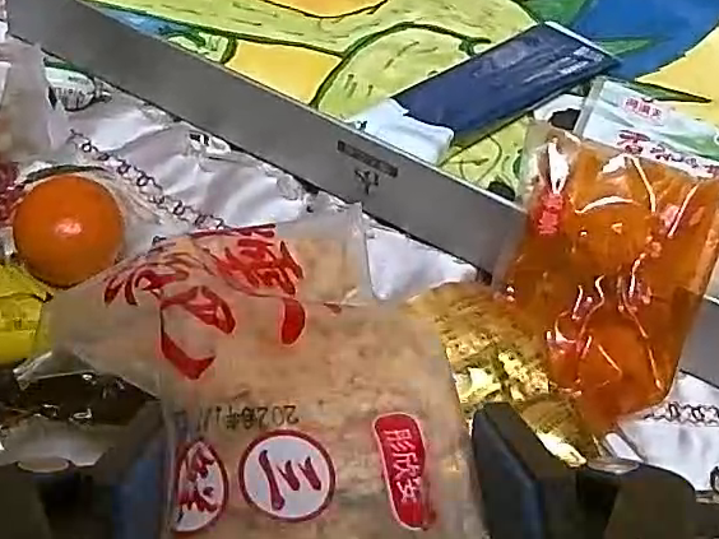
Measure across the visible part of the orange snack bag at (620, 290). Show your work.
Actual size ≈ 6.1 cm
Endpoints: (508, 258), (696, 312)
Apparent size = √((696 − 508)² + (312 − 258)²) = 196 px
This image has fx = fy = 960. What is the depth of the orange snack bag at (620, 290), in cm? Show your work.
Depth = focal length × actual size / apparent size = 960 × 6.1 / 196 = 29.9 cm
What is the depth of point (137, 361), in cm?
14.3
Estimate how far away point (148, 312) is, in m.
0.147
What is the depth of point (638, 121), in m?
0.403
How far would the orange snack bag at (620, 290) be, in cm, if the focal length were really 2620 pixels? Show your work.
Depth = focal length × actual size / apparent size = 2620 × 6.1 / 196 = 81.5 cm
